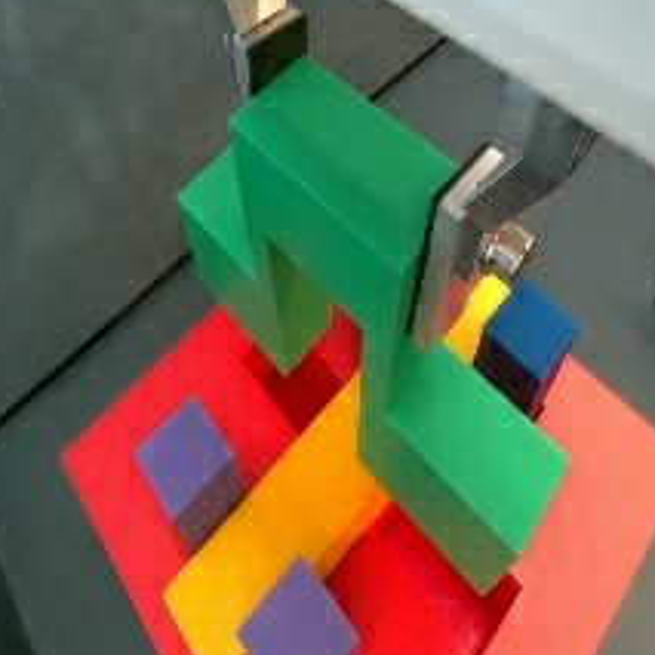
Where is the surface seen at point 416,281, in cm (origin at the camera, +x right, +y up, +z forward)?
(2.3, 0.9, 12.6)

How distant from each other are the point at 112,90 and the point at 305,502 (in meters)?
0.279

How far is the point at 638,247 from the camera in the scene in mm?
372

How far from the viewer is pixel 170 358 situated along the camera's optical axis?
27.8cm

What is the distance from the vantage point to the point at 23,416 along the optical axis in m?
0.328

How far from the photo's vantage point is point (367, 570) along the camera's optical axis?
0.728 ft

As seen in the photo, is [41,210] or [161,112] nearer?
[41,210]

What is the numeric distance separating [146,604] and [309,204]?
16.7 centimetres

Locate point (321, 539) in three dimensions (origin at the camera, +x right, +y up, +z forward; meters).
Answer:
(-0.003, -0.067, 0.202)

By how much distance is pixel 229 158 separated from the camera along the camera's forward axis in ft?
0.719

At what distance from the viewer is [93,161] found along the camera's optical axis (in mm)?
346

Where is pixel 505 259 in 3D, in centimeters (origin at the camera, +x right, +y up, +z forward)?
(4.0, 1.1, 10.8)

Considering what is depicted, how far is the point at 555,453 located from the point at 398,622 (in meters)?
0.096

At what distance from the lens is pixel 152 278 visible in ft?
1.212

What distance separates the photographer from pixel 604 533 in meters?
0.225

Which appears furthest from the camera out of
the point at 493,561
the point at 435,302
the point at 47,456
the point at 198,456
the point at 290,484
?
the point at 47,456

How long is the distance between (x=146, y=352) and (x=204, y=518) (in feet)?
0.574

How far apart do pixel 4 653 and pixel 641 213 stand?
0.485 m

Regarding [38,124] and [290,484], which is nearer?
[290,484]

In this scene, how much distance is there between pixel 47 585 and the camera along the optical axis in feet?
0.904

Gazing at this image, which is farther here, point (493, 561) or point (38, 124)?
point (38, 124)

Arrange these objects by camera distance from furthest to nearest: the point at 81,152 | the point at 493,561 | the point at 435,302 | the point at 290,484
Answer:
the point at 81,152
the point at 290,484
the point at 493,561
the point at 435,302

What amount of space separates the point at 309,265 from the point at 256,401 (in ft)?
0.414
